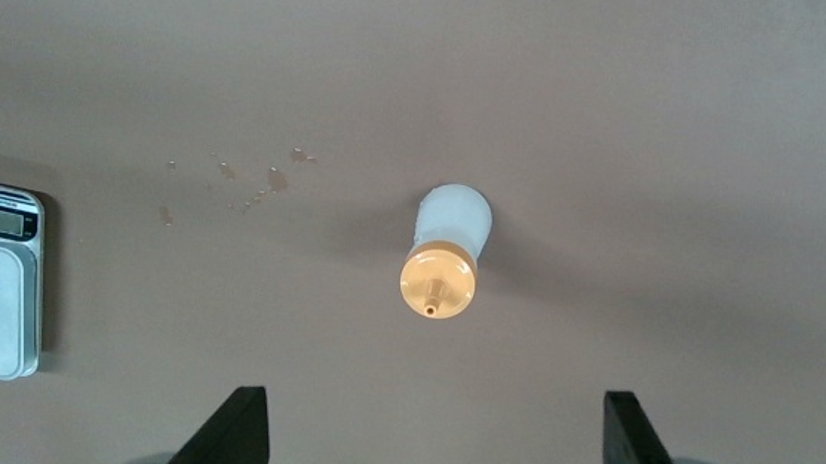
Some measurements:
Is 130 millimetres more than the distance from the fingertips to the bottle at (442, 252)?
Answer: no
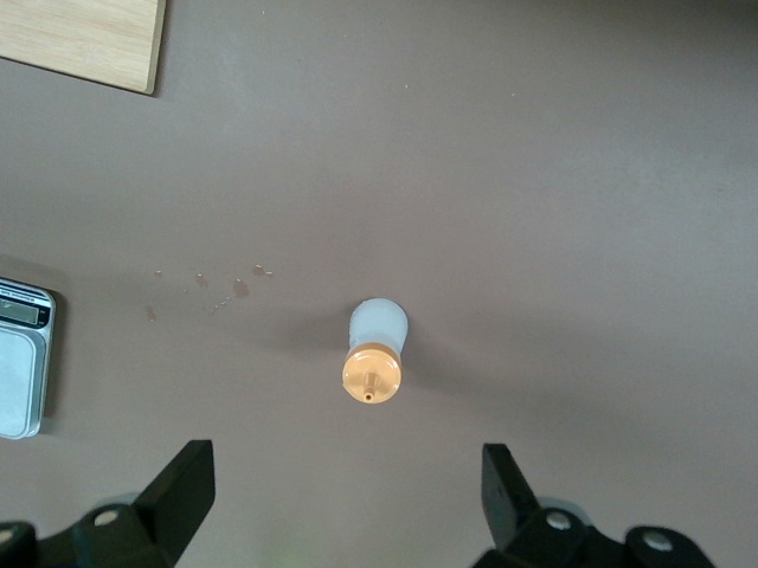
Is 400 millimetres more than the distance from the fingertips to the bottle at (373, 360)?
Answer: yes
